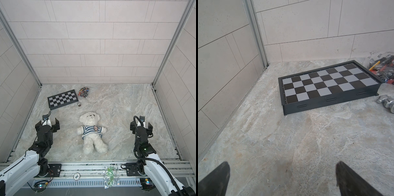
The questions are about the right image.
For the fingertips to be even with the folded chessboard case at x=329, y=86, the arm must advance 21 centimetres.
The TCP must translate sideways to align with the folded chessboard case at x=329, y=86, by 13 centimetres to the right.
